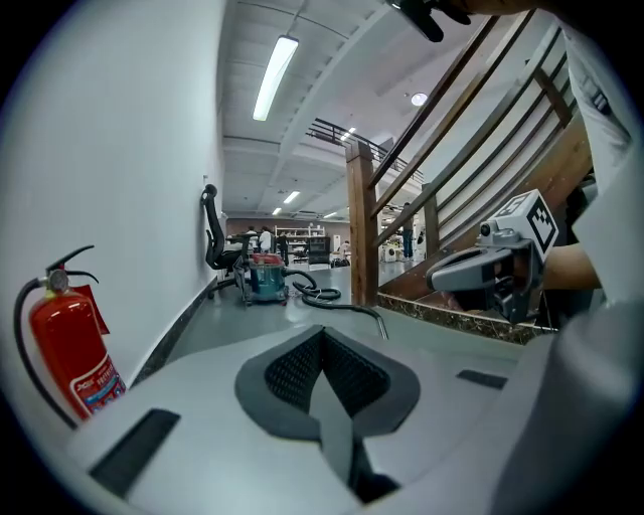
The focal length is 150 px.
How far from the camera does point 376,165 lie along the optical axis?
381.3cm

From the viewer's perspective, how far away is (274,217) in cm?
616.7

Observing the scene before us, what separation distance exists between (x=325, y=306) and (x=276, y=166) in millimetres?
3399

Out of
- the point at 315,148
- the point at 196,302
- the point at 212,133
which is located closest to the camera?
the point at 196,302

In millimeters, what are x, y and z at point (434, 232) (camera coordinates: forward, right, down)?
(1789, 1521, -298)

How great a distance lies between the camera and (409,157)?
531.4 centimetres

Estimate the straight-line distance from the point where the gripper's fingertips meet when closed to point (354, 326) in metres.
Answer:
0.872

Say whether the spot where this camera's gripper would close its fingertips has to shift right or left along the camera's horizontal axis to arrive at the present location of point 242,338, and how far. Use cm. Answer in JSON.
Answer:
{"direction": "left", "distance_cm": 44.7}

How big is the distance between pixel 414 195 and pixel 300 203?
431.9 cm

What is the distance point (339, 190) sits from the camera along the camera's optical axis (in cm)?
516.6

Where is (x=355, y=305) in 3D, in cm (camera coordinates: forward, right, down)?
(110.8, 25.3, 38.5)

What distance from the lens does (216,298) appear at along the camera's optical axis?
135.0 centimetres

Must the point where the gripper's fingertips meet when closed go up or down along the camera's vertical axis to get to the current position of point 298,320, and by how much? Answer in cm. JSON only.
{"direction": "down", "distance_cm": 39.0}

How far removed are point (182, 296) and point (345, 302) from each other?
1235 mm

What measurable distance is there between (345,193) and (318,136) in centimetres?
240.9

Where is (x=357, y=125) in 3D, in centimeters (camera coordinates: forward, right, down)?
(451.4, 129.6, -477.1)

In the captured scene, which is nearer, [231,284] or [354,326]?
[354,326]

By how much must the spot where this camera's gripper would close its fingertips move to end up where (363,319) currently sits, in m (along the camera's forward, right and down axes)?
(0.843, 0.268, 0.380)

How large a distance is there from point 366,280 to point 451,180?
1.894 meters

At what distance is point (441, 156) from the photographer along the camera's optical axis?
5.278 feet

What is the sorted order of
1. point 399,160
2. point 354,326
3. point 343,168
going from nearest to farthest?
point 354,326 < point 343,168 < point 399,160

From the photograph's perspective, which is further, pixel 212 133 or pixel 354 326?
pixel 212 133

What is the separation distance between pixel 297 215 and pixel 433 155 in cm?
524.4

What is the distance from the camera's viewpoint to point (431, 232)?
180.6 cm

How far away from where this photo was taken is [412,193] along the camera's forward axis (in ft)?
15.946

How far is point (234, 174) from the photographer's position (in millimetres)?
3570

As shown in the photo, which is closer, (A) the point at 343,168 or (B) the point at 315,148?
(B) the point at 315,148
